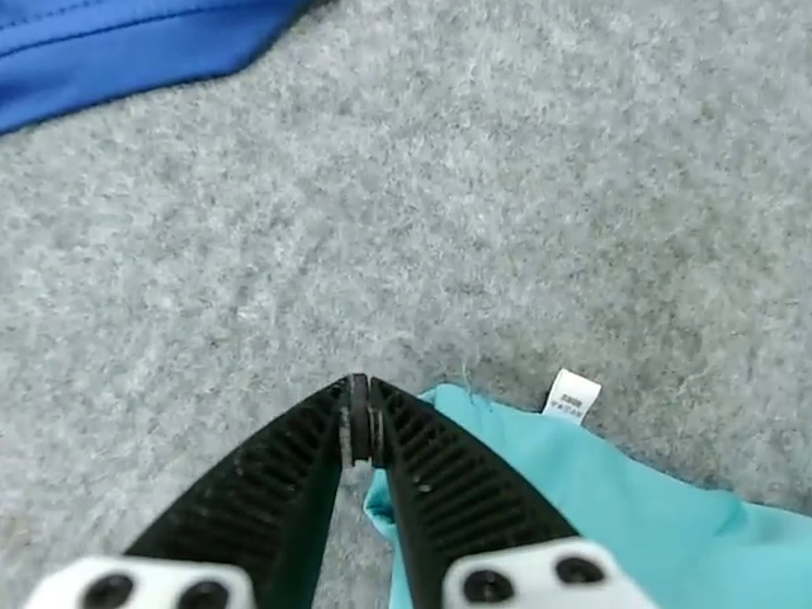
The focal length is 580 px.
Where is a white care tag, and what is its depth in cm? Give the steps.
Position in the image: (571, 397)
Endpoints: (549, 389), (589, 407)
Apparent size = √((589 − 549)² + (407 − 389)²) = 44 px
True size ≈ 1.3 cm
Depth = focal length × true size / apparent size = 580 × 1.3 / 44 = 17.1 cm
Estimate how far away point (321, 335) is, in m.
0.16
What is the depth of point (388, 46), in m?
0.16
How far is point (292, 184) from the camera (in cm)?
16.1
